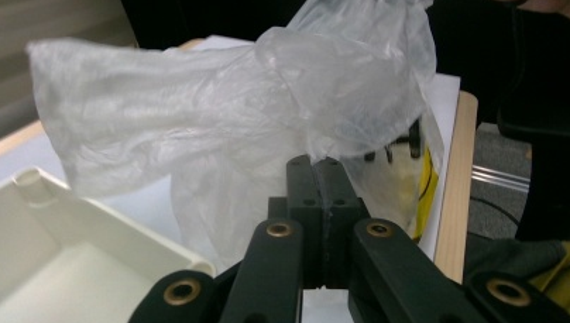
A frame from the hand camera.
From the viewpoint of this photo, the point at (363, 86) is 137 millimetres away.
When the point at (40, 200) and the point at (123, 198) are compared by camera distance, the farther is the point at (123, 198).
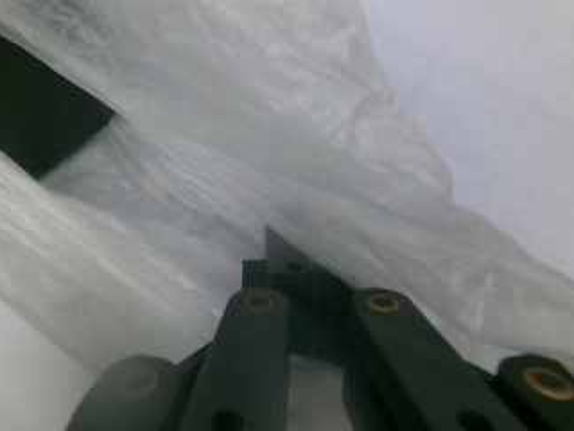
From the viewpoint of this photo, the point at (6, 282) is 106 millimetres away.
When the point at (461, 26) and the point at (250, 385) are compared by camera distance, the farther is the point at (461, 26).
